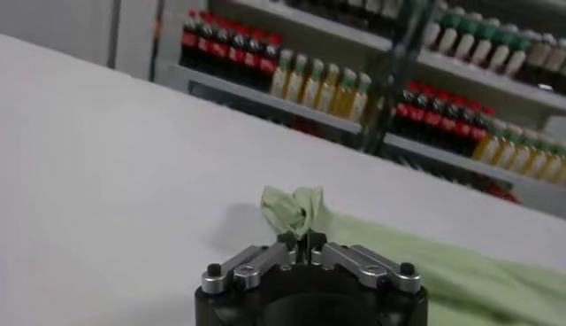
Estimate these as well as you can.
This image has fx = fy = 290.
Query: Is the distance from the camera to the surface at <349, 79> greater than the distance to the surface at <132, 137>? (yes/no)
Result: yes
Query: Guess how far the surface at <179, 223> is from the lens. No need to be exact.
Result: approximately 1 ft
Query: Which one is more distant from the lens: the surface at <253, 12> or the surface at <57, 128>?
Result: the surface at <253, 12>
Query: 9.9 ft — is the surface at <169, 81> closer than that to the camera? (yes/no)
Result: yes
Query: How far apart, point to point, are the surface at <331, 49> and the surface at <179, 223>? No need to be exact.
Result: approximately 5 ft
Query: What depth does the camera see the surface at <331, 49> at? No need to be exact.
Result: approximately 5 ft
